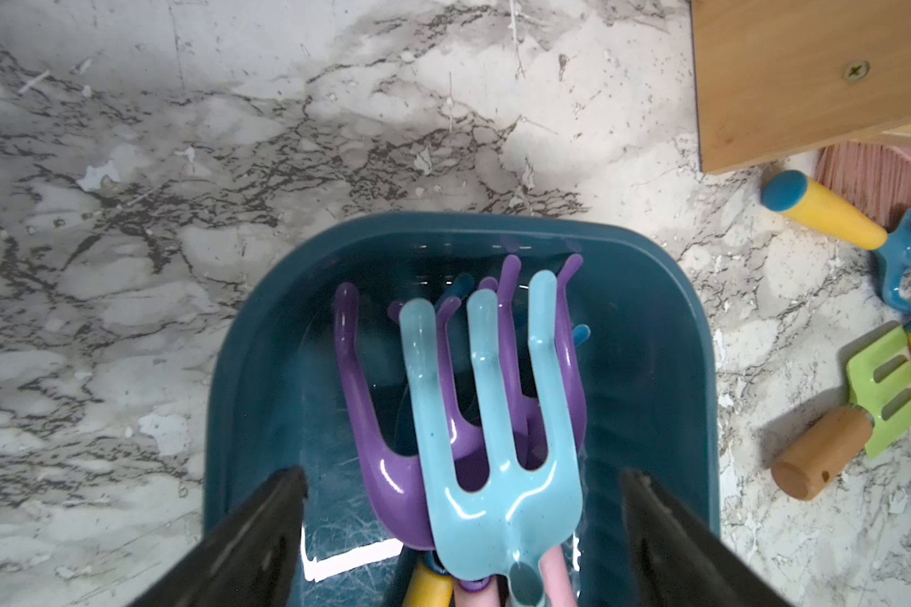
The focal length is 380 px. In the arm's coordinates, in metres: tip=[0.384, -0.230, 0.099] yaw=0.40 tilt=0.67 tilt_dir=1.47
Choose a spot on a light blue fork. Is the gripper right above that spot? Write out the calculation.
Light blue fork: at (490, 456)
Where the gripper would land: (426, 449)
Offset right in the image ≈ 0.020 m
Offset up in the image ≈ -0.003 m
Image right, in the arm's axes = (cos(yaw), sin(yaw)) = (cos(0.40), sin(0.40)) = (0.921, 0.389)
Image up, in the arm's axes = (-sin(yaw), cos(yaw)) = (-0.389, 0.921)
Move = offset right × image right + offset up × image up = 0.020 × (0.921, 0.389) + (-0.003) × (-0.389, 0.921) = (0.020, 0.005) m
New position = tip + move = (0.384, -0.230) + (0.020, 0.005) = (0.404, -0.225) m
Distance to move = √(0.020² + 0.005²) = 0.021 m
Lined up (within 0.02 m)? 0.021 ≥ 0.02, so no
